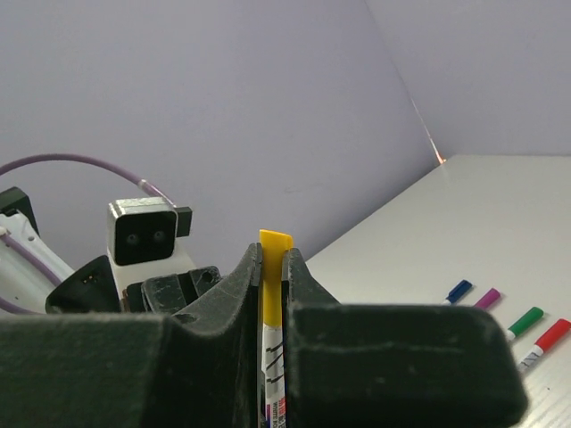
which is nearer, point (421,277) or point (55,307)

point (55,307)

Distance from camera: which is greater, point (449,213) or point (215,203)?

point (215,203)

Straight-line distance, point (55,307) to point (215,203), in inches? No need to be exact. Just the number.

19

camera distance: point (247,65) less than point (103,280)?

No.

Looking at this photo, what's the depth of point (464,78), in inches? No need to be exact. Just the number.

27

